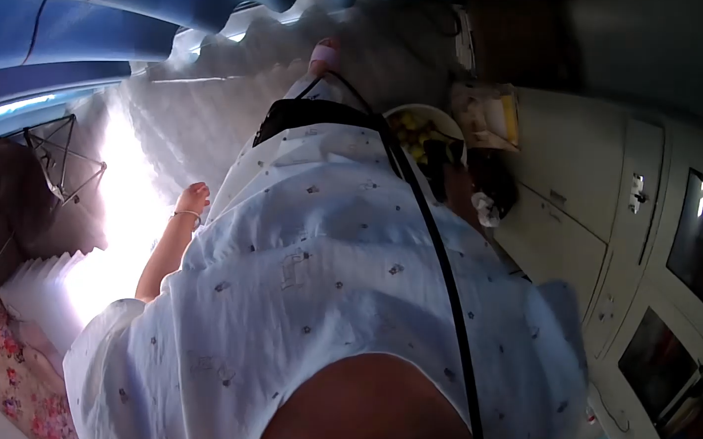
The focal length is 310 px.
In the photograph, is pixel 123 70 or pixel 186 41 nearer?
pixel 123 70

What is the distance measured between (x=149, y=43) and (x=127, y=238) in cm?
111.5

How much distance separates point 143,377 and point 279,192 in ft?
0.581

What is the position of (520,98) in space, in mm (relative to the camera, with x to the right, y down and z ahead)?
(746, -515, 1102)

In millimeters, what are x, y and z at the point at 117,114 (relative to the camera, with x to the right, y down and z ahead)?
(-1180, -540, 1149)

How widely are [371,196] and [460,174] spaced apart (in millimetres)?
421

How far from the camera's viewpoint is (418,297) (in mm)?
210

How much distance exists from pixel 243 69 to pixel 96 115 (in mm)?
889

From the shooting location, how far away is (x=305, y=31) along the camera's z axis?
3.728 ft

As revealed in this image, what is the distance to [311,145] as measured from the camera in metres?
0.329

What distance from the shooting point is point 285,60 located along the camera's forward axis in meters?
1.160

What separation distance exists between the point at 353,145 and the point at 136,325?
11.59 inches

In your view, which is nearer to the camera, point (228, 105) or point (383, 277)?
point (383, 277)

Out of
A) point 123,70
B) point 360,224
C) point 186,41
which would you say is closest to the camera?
point 360,224

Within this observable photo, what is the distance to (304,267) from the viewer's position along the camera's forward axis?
0.204 metres

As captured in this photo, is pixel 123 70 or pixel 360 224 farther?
pixel 123 70

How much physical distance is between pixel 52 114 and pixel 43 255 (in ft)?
3.961

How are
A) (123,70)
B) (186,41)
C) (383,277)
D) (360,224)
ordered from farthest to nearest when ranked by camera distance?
(186,41) > (123,70) > (360,224) > (383,277)

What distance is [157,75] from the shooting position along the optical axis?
3.662ft

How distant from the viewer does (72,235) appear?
1.358 metres

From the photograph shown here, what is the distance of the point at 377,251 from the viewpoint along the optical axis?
22.4 cm

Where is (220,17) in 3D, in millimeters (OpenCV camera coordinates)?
(-459, -736, 851)

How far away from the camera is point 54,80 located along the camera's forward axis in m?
0.547
